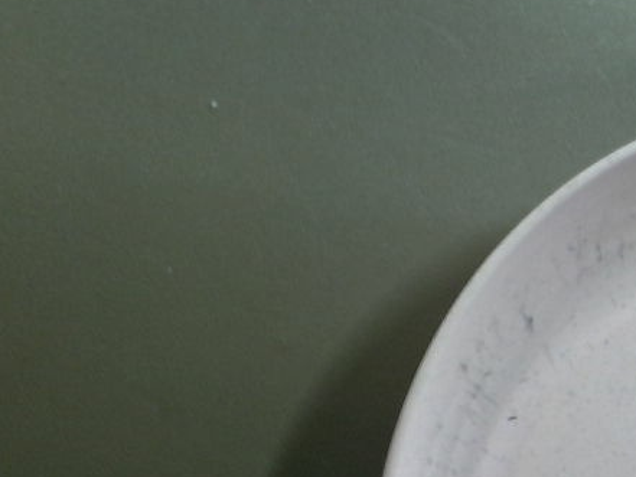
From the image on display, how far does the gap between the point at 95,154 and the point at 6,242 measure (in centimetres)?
3.0

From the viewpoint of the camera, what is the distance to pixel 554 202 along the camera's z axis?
6.31 inches

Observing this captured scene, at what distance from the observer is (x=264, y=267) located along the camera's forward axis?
169mm

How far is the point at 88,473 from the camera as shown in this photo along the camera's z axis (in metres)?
0.160

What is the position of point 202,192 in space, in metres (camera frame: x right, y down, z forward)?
(-0.029, -0.011, 0.169)

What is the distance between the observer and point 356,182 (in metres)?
0.174

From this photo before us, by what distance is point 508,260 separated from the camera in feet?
0.518

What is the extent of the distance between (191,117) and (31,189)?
4.2cm

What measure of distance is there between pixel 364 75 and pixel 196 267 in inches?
2.59

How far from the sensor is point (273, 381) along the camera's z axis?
16.7 cm

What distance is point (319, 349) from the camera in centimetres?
16.9

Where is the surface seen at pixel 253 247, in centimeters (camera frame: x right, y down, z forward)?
(-1.6, 0.2, 16.9)

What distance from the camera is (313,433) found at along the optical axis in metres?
0.167

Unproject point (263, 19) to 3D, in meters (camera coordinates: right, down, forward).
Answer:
(-0.014, -0.056, 0.174)

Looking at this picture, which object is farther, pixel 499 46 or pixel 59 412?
pixel 499 46

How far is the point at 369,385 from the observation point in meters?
0.169

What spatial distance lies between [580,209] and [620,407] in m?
0.055

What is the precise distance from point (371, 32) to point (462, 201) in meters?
0.050

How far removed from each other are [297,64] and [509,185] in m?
0.064
